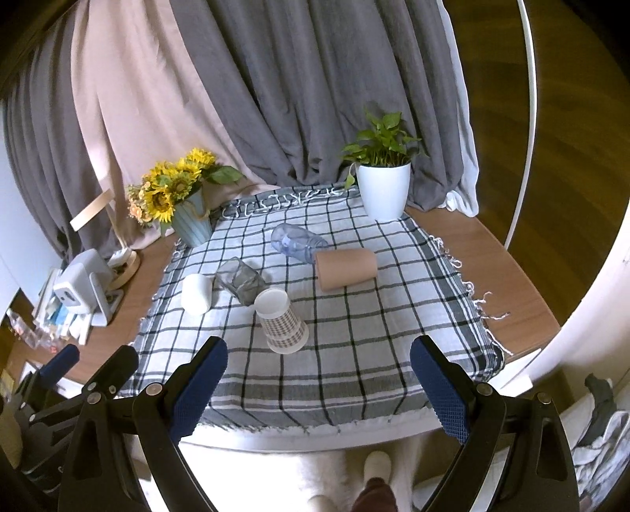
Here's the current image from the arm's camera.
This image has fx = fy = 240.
Has the spot at [445, 244] got more than 23 cm of space between it and the camera? Answer: Yep
Determine whether the spot at [469, 119] or the spot at [432, 327] is closer to the camera. Answer: spot at [432, 327]
Work out how far the spot at [297, 189] is from the spot at [432, 327]. I need it in cm. Answer: 57.0
